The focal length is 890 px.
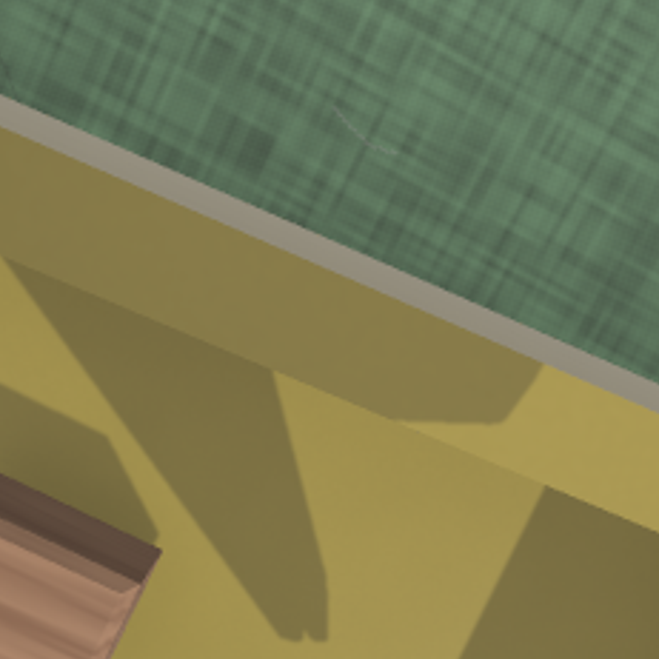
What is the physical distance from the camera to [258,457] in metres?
0.107

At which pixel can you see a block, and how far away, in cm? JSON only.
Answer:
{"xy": [21, 600], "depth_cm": 9.6}

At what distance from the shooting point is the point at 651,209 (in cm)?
10.5

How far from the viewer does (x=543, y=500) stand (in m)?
0.106

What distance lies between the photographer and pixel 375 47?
0.344ft

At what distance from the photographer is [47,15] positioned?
0.349ft

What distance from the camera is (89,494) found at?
0.356 feet
